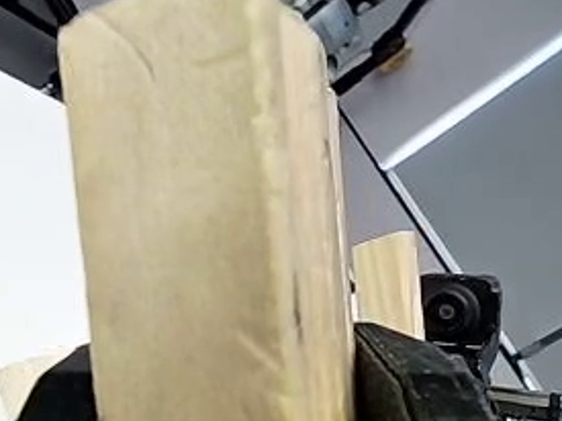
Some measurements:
Input: what is distance of point <160, 117> to the camera
Answer in cm. Round it. Write numbers in words.
Output: six centimetres
Input: Give me the range from the camera to point <144, 283>. Answer in cm. Round it. Write numbers in words.
Output: six centimetres
Input: In this image, which is closer: point <101, 199> or point <442, 313>?
Output: point <101, 199>
Input: What depth would a depth sensor at the camera report for point <29, 419> in cm? Round it. Write numbers in words.
Output: seven centimetres
Input: From the camera, how far is point <270, 131> in cm? Round it. Write numbers in words.
Output: six centimetres
